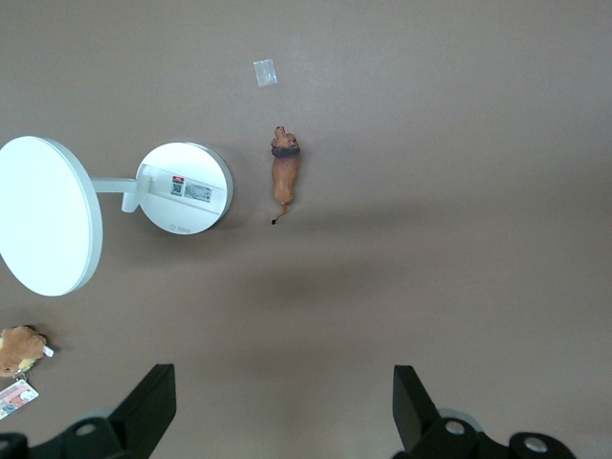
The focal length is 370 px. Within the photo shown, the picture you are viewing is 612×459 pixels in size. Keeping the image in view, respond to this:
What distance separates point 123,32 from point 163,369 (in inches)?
18.45

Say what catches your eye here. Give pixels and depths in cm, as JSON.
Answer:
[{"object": "round brown plush", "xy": [19, 349], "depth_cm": 53.2}]

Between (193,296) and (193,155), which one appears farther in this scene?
(193,296)

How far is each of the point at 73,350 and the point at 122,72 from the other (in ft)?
1.365

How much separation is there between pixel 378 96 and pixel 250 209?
225 millimetres

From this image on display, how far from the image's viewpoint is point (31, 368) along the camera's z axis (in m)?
0.572

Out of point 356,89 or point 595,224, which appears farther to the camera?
point 595,224

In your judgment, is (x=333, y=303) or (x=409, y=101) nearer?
(x=409, y=101)

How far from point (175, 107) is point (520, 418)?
2.295 ft

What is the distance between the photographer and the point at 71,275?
263 mm

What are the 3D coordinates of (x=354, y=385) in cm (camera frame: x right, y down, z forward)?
(7.1, 23.8, 57.8)

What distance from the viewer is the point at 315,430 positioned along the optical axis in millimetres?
599

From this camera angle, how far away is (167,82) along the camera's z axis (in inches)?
18.50

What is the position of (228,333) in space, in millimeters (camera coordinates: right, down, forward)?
(-121, 150, 556)

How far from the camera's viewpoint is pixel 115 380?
1.891 ft

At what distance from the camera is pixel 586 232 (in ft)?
1.694

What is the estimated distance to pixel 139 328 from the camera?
0.554 metres

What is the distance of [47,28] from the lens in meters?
0.455
